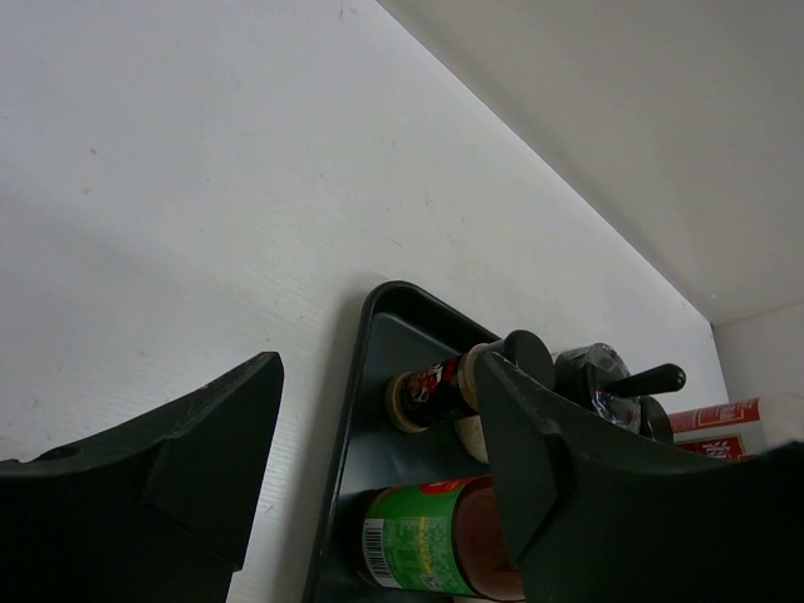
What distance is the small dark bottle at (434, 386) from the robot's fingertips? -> 145 mm
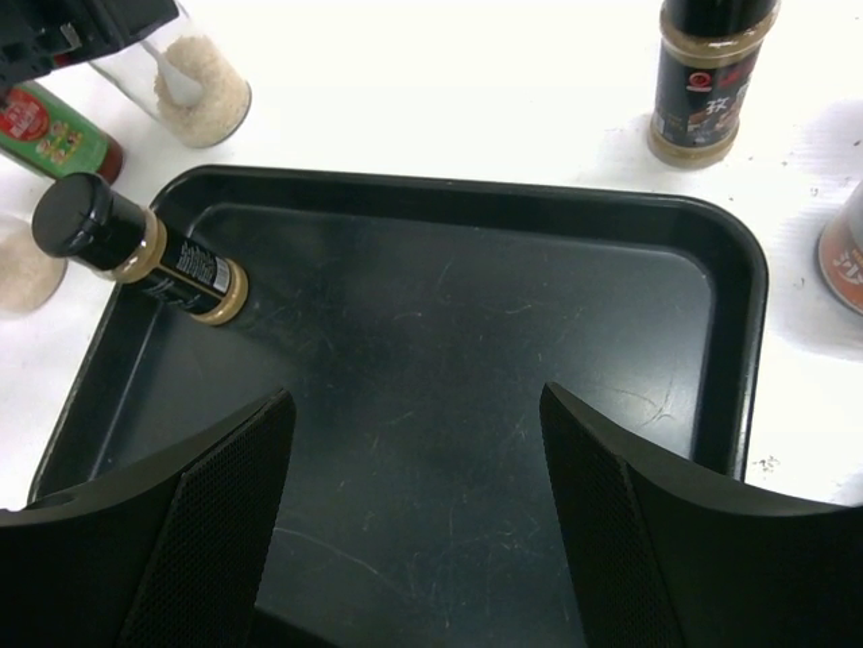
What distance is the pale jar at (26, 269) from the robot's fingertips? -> 343 mm
